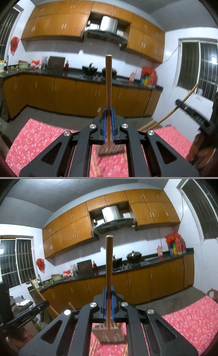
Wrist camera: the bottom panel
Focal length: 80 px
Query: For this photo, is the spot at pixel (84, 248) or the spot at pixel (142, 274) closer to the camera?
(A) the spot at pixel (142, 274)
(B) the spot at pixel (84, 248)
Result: A
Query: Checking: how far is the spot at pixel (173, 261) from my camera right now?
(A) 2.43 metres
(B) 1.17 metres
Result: B
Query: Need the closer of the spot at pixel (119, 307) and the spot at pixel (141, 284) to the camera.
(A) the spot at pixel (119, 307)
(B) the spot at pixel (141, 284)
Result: A
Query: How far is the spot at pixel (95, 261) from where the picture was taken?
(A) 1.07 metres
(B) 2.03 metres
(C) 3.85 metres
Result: B
